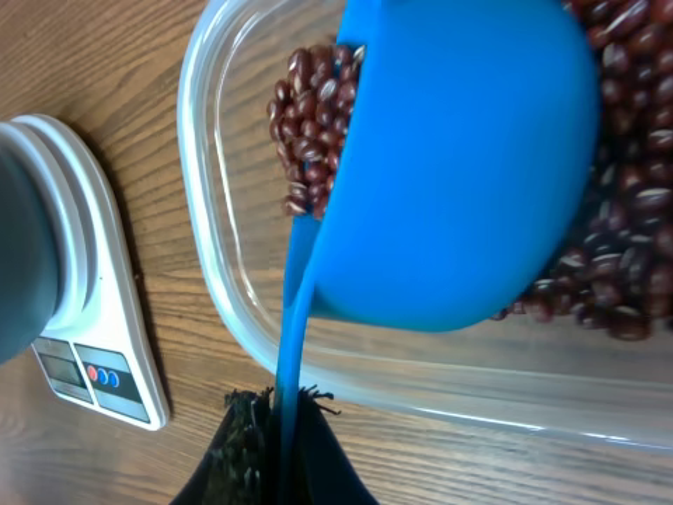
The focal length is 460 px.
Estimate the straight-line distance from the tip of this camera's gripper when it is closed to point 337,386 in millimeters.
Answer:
35

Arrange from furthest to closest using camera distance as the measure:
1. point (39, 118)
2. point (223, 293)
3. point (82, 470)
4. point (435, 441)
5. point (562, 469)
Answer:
point (82, 470)
point (39, 118)
point (435, 441)
point (562, 469)
point (223, 293)

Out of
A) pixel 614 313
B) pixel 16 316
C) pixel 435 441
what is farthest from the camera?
pixel 16 316

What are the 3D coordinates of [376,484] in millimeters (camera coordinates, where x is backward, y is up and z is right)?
(-225, -113, 19)

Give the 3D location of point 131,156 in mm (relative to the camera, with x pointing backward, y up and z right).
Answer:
(-262, 58, -124)

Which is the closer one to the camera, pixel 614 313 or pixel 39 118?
pixel 614 313

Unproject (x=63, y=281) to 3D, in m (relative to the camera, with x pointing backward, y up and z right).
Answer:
(-0.260, -0.018, -0.166)

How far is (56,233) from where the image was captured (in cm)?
25.0

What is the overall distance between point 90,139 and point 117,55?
0.061m

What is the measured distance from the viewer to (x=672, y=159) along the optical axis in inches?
4.29

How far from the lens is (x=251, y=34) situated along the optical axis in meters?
0.119

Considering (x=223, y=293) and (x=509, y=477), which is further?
(x=509, y=477)

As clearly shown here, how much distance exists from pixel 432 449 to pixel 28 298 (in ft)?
0.732

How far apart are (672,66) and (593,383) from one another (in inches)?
4.09

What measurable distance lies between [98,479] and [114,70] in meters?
0.354

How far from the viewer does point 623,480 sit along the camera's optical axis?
16.7 centimetres

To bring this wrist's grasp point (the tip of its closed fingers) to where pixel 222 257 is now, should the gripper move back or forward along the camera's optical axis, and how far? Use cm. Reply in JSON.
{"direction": "forward", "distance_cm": 4.5}

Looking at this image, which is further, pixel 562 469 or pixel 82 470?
pixel 82 470

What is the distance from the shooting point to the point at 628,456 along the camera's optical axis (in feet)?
0.540

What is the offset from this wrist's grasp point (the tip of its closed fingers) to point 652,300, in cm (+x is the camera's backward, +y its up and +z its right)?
(-1.7, 2.3, 8.2)

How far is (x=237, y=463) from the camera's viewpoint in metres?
0.062

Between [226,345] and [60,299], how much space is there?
11.1 cm

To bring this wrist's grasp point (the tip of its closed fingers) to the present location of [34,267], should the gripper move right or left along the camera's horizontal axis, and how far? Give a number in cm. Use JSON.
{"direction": "left", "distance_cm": 15.7}

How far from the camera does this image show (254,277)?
0.145 m

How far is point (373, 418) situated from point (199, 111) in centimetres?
15.8

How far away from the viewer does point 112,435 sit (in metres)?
0.359

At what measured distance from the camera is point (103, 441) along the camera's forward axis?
370mm
